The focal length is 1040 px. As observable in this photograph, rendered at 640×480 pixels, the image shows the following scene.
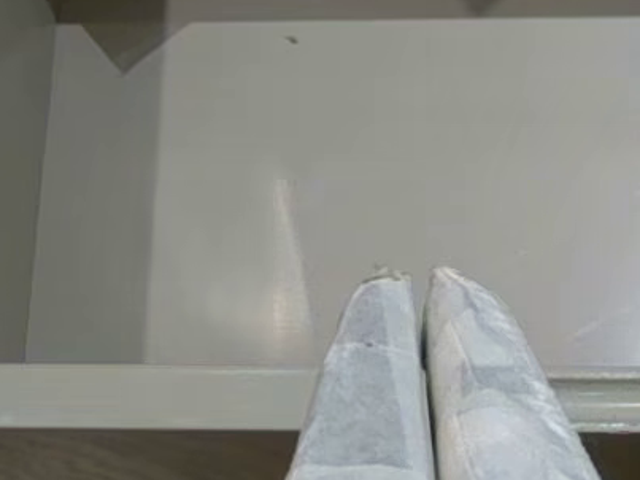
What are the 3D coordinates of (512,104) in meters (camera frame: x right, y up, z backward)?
(0.103, 0.070, -0.560)

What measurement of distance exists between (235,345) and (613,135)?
0.734 feet

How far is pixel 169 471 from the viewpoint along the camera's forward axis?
366mm

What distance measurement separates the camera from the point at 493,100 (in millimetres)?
562

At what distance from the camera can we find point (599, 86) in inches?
22.09

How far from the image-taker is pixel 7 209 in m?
0.51

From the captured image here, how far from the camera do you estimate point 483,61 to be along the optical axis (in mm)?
571

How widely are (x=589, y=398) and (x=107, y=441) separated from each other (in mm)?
144

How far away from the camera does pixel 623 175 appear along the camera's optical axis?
0.54m

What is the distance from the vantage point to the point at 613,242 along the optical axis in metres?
0.53

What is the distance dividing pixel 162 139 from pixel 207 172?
32 mm

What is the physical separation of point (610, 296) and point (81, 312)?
10.41 inches

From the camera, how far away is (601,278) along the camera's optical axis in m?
0.52

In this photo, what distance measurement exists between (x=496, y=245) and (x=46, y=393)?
286mm

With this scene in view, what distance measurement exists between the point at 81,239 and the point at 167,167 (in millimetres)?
58

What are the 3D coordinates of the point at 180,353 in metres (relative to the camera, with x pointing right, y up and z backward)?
(-0.067, -0.057, -0.517)

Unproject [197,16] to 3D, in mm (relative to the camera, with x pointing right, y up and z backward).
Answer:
(-65, 121, -593)

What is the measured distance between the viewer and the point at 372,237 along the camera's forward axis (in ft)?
1.76
